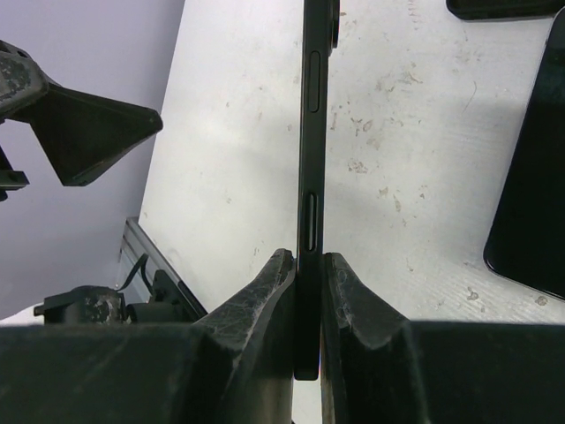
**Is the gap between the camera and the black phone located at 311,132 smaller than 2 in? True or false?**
False.

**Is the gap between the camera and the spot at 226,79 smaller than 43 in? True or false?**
True.

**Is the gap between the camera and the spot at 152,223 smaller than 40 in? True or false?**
True.

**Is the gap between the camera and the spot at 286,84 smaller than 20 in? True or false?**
True.

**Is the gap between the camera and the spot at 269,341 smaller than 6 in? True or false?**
True.

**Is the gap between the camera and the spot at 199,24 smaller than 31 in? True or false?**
True.

